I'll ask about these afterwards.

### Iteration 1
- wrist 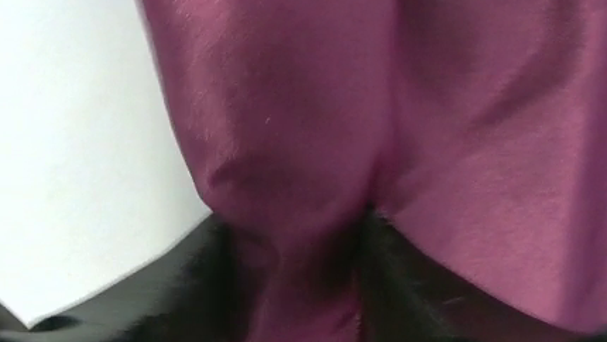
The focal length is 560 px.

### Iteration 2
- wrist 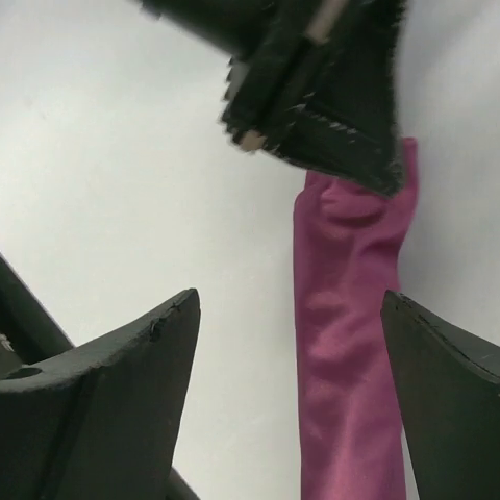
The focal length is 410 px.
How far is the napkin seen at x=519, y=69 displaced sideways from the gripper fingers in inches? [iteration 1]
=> right 2
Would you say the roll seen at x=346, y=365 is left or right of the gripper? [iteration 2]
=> right
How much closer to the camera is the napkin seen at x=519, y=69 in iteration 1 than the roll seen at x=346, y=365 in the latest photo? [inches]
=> 4
